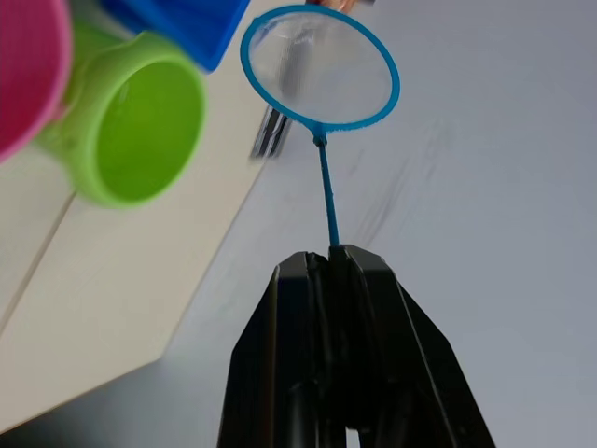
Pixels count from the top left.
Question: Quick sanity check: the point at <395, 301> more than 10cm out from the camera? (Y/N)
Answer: N

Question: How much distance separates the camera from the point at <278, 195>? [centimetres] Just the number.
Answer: 63.9

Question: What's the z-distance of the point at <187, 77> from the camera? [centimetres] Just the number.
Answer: 24.1

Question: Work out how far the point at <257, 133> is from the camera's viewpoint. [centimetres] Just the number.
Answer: 57.0

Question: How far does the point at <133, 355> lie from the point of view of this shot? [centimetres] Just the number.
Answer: 55.9

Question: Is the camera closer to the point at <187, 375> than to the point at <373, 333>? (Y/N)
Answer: N

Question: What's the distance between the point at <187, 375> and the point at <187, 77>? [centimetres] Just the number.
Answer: 57.0

